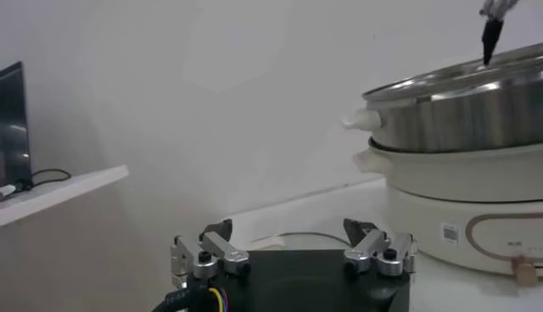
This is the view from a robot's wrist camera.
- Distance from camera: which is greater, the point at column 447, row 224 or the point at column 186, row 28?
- the point at column 186, row 28
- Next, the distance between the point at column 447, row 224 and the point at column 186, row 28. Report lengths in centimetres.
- about 63.8 cm
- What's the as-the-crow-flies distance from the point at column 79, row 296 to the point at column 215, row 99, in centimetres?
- about 71.3 cm
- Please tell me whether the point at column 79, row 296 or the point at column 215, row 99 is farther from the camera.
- the point at column 79, row 296
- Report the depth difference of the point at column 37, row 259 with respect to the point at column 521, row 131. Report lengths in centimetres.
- about 54.4 cm
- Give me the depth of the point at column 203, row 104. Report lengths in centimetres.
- about 67.5 cm
